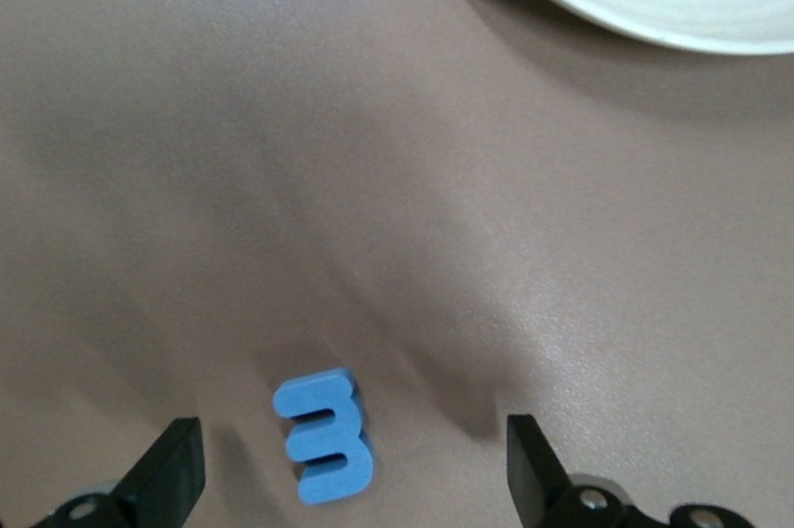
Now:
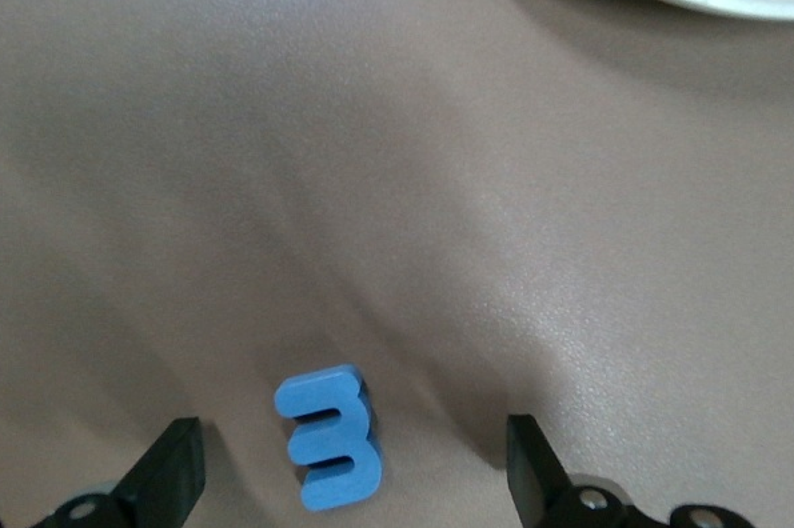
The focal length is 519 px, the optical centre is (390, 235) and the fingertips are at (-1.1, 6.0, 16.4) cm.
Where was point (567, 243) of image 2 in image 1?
[545, 255]
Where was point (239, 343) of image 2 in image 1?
[240, 347]
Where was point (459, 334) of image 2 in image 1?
[445, 339]
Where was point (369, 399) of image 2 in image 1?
[362, 400]
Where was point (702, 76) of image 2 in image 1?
[667, 101]
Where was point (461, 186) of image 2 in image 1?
[445, 202]
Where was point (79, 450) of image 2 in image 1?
[87, 442]
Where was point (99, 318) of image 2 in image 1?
[107, 315]
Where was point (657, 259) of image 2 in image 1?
[627, 269]
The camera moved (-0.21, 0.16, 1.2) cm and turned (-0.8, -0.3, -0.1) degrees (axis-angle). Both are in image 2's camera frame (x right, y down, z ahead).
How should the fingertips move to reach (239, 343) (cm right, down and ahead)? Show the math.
In image 1: (240, 347)
Lens distortion: small
With the camera's turn undone = (240, 347) rotated by (0.8, 0.3, 0.1) degrees = (243, 339)
Disparity in x = 243 - 239 = 4 px, too small to triangulate
Depth by eye ≈ 14.8 cm
Right of the camera = (x - centre x) * depth / focal length = (239 - 390) * 14.8 / 519 = -4.3 cm
Down from the camera = (y - centre y) * depth / focal length = (343 - 235) * 14.8 / 519 = 3.1 cm
Offset = (right, down, depth) - fingertips = (-4.3, 3.1, 14.8) - (-1.1, 6.0, 16.4) = (-3.2, -2.9, -1.6) cm
Would closing now pinch that exact spot? no
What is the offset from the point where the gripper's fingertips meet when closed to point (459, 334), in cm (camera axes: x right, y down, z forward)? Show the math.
In image 1: (445, 339)
Lens distortion: small
With the camera's turn undone = (445, 339) rotated by (0.8, 0.3, 0.1) degrees = (447, 332)
Disparity in x = 447 - 459 = -12 px
Pixels from centre = 447 - 390 = 57 px
Depth = (focal length * move right - pixels from centre * move ahead) / disparity = (519 * (-0.21) - 57 * 1.2) / (-12) = (-108.99 - 68.4) / (-12) = -177.39 / (-12) = 14.8 cm
Right of the camera = (x - centre x) * depth / focal length = (459 - 390) * 14.8 / 519 = 2.0 cm
Down from the camera = (y - centre y) * depth / focal length = (334 - 235) * 14.8 / 519 = 2.8 cm
Offset = (right, down, depth) - fingertips = (2.0, 2.8, 14.8) - (-1.1, 6.0, 16.4) = (3.1, -3.2, -1.6) cm
Would closing now pinch that exact spot? no
